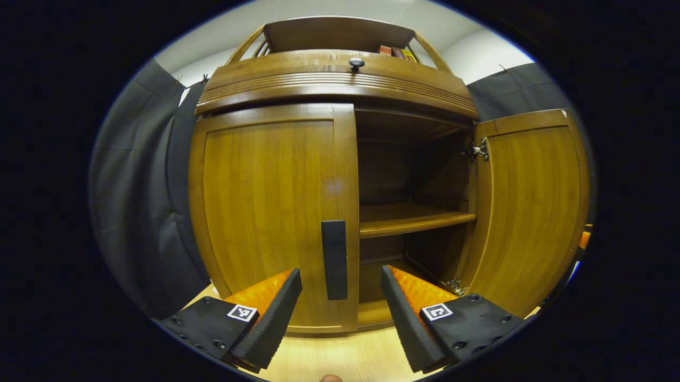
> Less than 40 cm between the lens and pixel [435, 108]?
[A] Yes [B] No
A
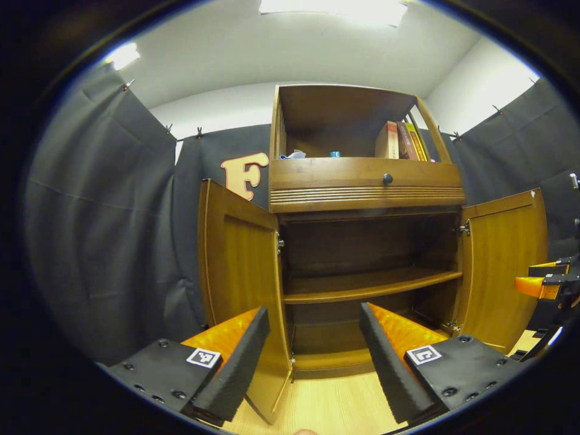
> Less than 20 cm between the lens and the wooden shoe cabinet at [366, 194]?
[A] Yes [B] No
B
